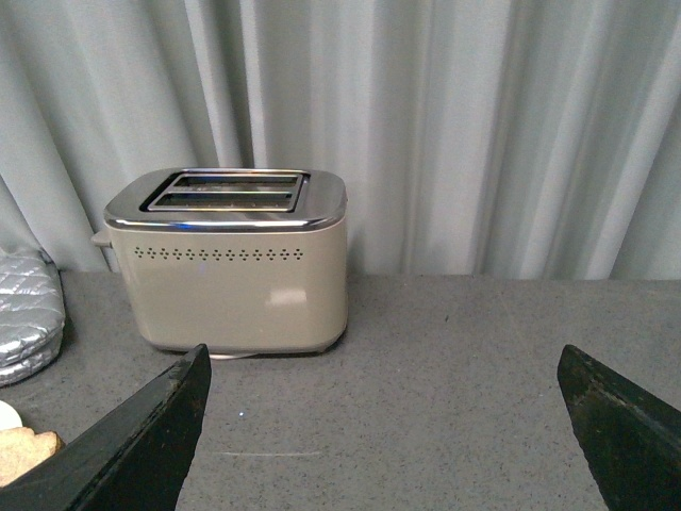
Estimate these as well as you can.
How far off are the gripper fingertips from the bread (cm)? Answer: Around 42.3 centimetres.
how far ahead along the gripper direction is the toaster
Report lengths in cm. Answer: Around 28.8 centimetres.
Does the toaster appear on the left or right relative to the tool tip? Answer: Left.
